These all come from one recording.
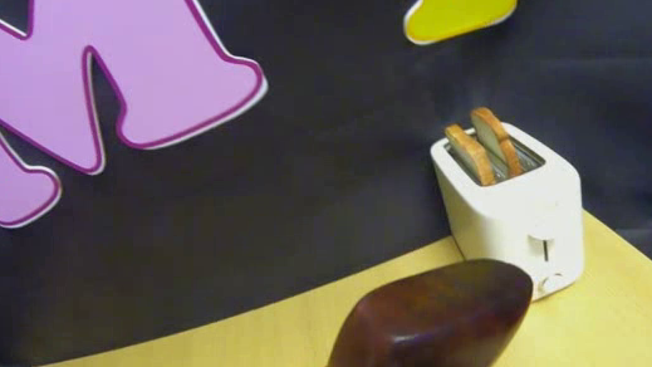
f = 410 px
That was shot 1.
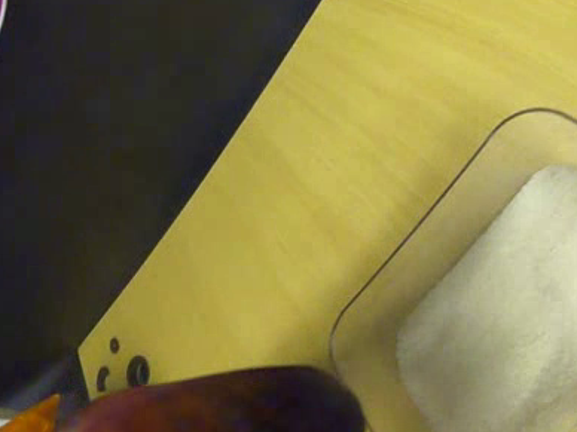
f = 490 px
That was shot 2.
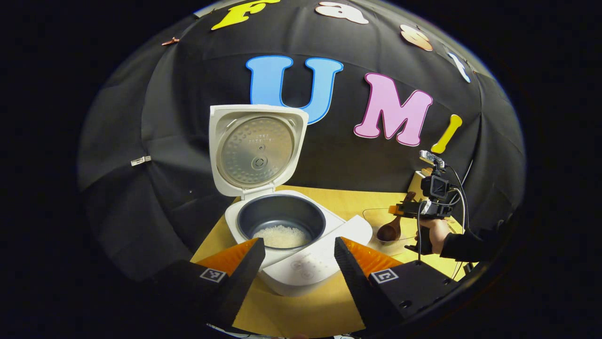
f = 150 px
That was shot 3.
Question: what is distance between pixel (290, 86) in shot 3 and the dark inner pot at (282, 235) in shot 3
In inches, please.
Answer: Roughly 20 inches in a straight line.

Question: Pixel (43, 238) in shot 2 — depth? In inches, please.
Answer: About 16 inches from the camera.

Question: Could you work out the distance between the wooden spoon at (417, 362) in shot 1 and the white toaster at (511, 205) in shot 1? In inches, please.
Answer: About 13 inches apart.

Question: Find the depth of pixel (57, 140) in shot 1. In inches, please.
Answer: Around 13 inches.

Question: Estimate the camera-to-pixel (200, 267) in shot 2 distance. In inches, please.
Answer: It's roughly 23 inches from the lens.

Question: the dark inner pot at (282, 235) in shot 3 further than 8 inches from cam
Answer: yes

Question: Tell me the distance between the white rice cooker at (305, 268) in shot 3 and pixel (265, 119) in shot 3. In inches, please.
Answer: Roughly 12 inches.

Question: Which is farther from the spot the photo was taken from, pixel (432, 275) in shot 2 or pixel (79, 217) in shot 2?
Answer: Farther: pixel (79, 217) in shot 2

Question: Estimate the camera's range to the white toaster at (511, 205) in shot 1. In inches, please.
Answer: Roughly 14 inches from the viewpoint.

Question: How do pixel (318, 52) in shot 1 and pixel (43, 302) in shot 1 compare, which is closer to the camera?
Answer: That's pixel (318, 52) in shot 1.

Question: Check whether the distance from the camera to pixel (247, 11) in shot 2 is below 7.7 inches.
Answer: no

